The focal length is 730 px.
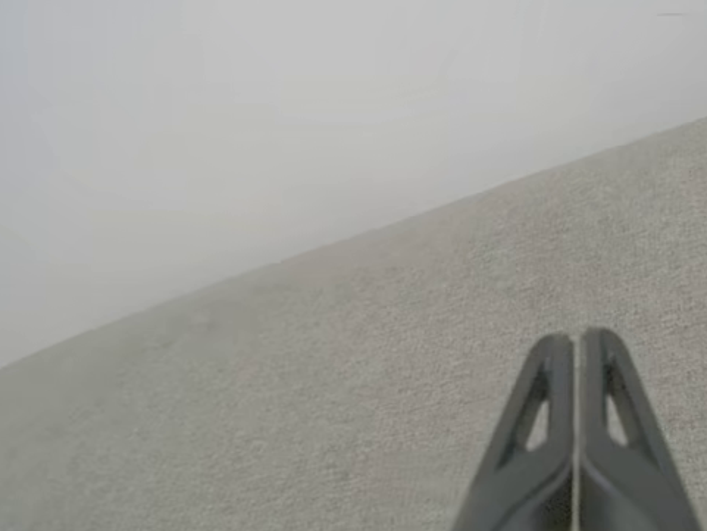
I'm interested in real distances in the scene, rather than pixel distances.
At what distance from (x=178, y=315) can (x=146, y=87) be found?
0.214 metres

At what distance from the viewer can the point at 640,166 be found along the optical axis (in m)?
0.366

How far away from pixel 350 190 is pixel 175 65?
0.576 feet

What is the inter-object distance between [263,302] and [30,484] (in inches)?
6.42

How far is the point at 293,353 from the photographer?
413mm

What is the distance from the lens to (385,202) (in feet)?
2.245

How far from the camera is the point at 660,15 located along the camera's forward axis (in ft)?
1.693

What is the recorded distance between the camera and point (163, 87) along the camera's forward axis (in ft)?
2.191

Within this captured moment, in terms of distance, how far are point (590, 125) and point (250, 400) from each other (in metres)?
0.361

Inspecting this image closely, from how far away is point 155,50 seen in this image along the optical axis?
2.131 feet

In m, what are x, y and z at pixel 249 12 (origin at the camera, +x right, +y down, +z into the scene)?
(-0.080, -0.201, 0.607)

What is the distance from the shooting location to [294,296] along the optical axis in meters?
0.481

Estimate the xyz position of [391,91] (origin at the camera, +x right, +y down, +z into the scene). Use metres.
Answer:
(0.032, -0.146, 0.618)

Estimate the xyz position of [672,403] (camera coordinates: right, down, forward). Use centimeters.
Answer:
(10.7, 4.9, 23.2)

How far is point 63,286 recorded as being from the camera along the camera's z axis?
2.726ft

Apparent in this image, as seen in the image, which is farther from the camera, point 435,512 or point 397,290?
point 397,290

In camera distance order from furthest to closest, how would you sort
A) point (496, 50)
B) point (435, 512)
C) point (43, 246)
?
point (43, 246), point (496, 50), point (435, 512)

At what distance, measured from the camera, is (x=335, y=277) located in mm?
469

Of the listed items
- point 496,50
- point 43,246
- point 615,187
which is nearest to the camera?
point 615,187

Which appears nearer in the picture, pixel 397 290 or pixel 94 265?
pixel 397 290

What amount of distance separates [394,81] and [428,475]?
40.6cm

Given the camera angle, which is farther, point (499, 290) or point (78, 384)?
point (78, 384)

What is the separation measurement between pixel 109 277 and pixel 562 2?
1.722 feet
